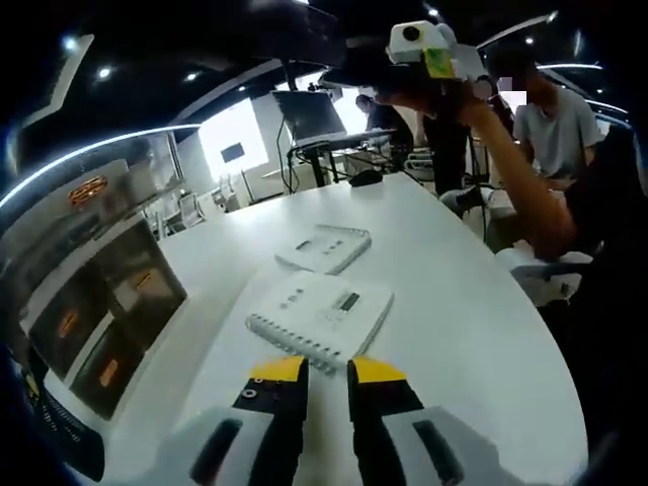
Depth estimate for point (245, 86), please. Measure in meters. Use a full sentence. From the viewpoint of this photo, point (245, 86) is 3.07 m away.
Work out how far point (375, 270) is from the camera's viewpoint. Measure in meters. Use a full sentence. Seen from the camera, point (375, 270) lies at a depth of 0.22 m.
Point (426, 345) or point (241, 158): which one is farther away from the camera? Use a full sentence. Comparing how far point (426, 345) and point (241, 158) are from the camera, the farther is point (241, 158).
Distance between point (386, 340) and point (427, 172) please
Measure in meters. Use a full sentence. The real-world distance between point (386, 340) and point (427, 172) is approximately 2.24 m.
